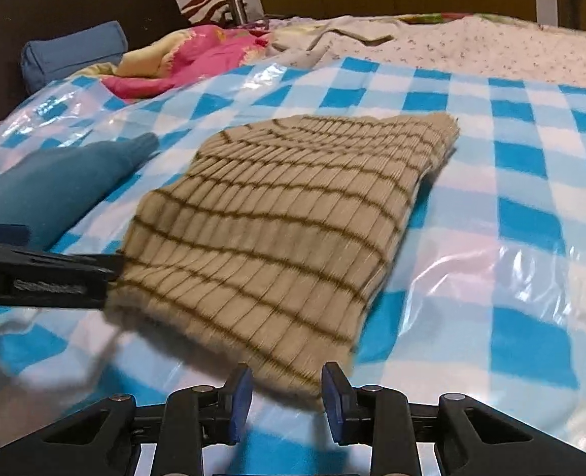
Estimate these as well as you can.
Depth to point 288,467, please. Report lengths in cm. Approx. 14.9 centimetres
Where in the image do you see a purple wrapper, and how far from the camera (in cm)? Not found
Tell me the distance from the camera to point 488,294. Report lengths in cm. Approx. 20.2 centimetres
Can you see the sheet? Yes
